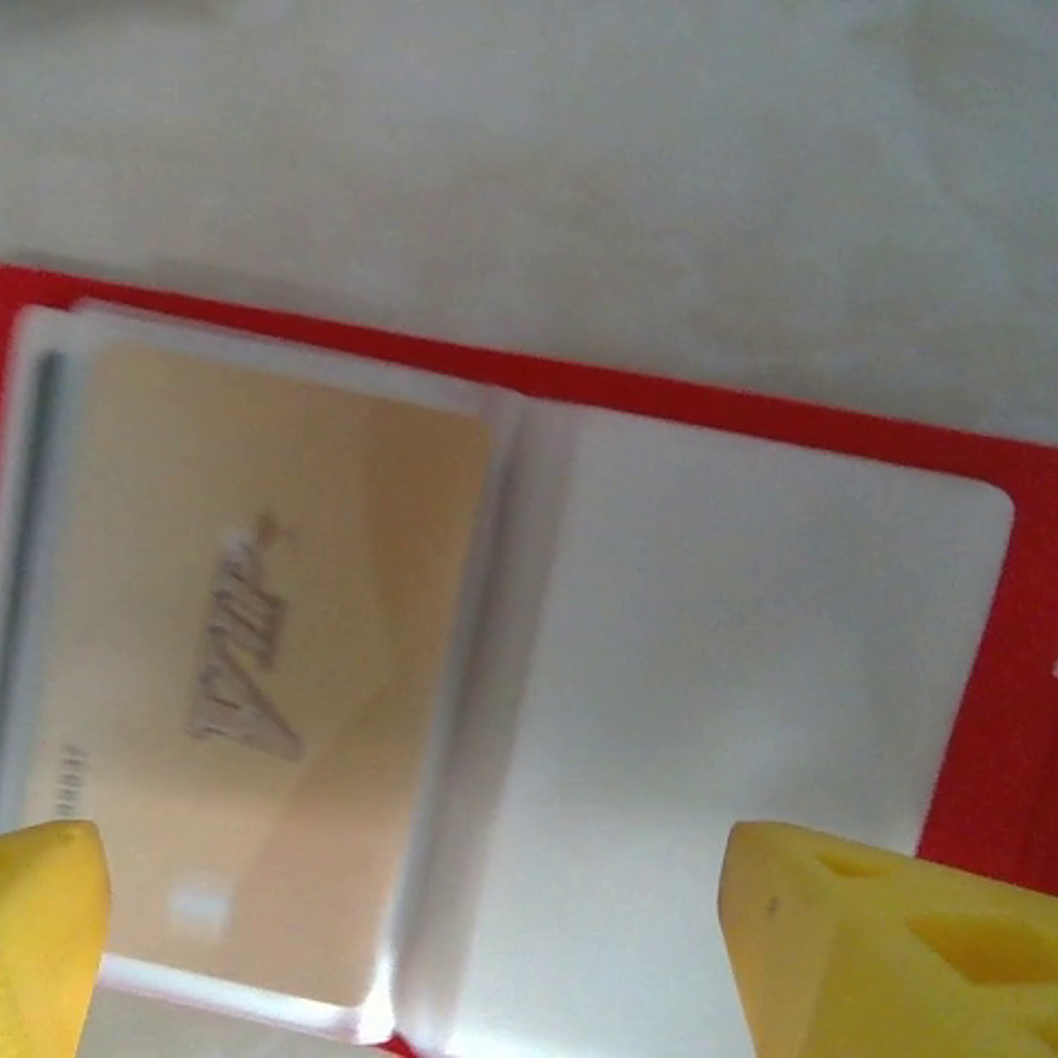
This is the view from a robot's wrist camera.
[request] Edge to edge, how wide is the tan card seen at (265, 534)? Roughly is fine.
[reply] about 6 cm
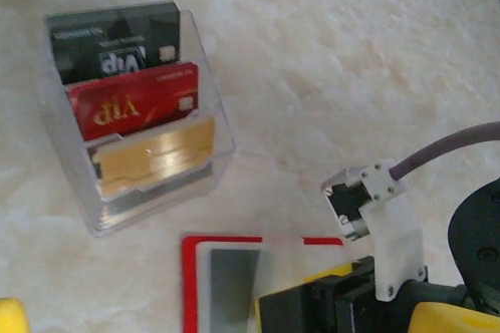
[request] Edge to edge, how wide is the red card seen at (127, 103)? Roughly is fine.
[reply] about 4 cm
